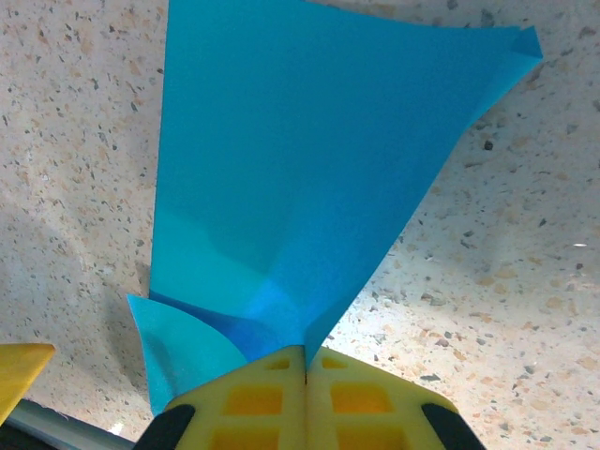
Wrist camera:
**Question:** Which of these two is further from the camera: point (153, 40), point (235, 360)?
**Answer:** point (235, 360)

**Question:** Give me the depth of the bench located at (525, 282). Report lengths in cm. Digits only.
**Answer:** 9.1

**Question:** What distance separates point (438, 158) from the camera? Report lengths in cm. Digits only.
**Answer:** 8.8

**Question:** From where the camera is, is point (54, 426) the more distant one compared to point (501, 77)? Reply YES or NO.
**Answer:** YES

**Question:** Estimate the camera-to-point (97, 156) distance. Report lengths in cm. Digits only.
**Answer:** 13.6

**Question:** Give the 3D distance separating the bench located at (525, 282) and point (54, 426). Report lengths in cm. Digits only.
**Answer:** 32.0

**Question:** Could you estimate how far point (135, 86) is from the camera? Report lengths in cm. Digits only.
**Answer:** 11.7

